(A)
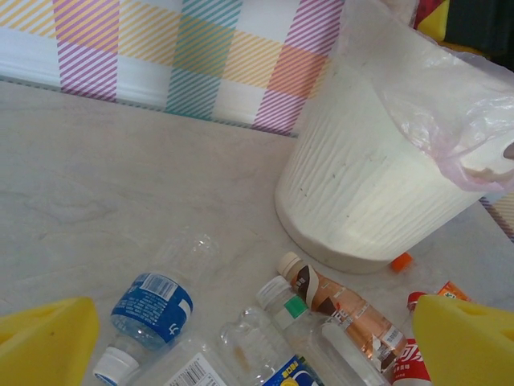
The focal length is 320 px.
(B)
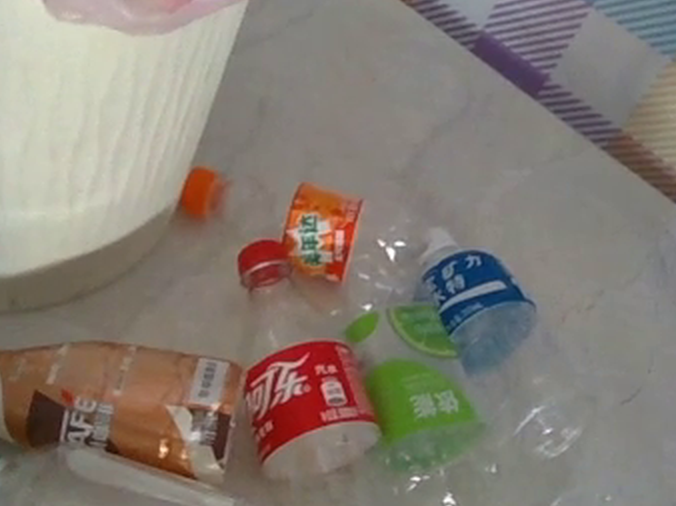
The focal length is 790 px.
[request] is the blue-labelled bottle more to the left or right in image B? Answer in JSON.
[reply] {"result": "right"}
